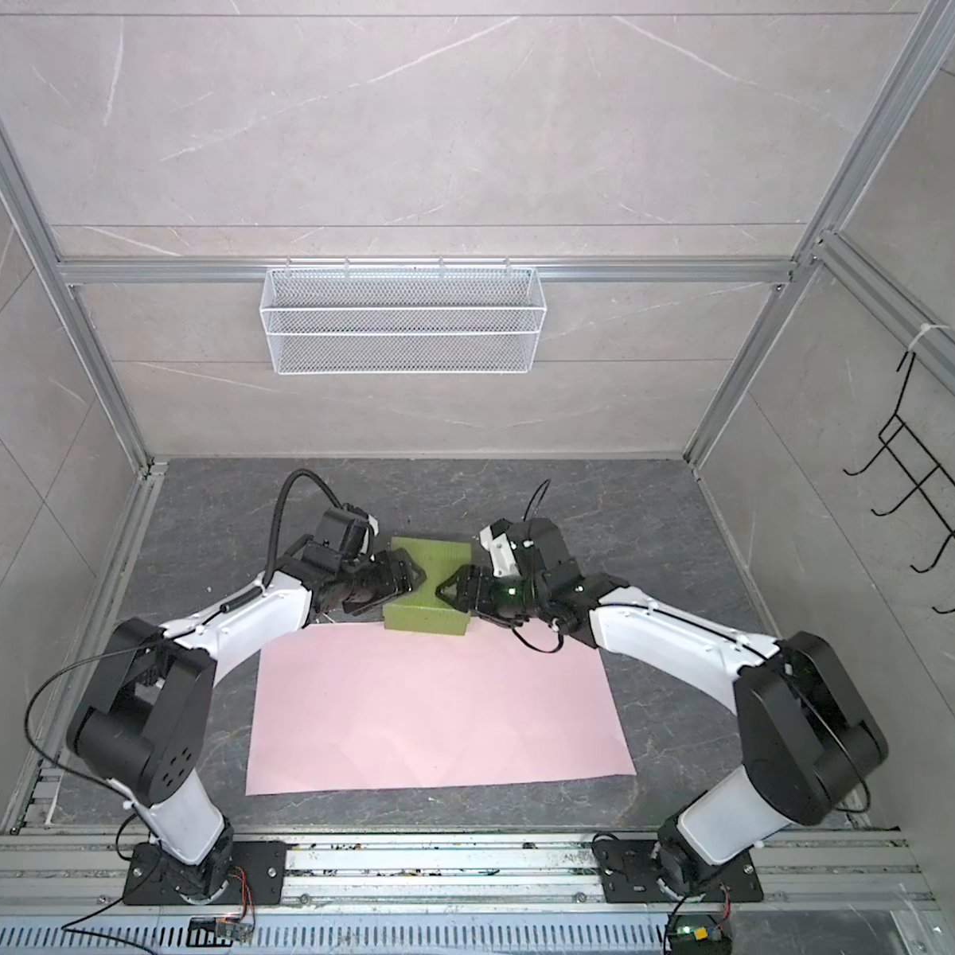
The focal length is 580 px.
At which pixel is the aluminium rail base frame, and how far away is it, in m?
(614, 888), 0.739 m
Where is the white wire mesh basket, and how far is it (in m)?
(450, 327), 0.954 m
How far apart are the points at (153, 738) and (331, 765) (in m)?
0.440
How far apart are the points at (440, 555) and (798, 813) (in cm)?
54.1
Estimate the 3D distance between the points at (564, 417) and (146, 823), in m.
0.995
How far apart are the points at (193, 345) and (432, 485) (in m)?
0.526
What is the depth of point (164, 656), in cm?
50.3
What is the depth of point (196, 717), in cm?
47.5
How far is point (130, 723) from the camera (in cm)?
47.6
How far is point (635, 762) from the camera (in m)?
0.840
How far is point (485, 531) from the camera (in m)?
0.859
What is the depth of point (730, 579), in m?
1.049
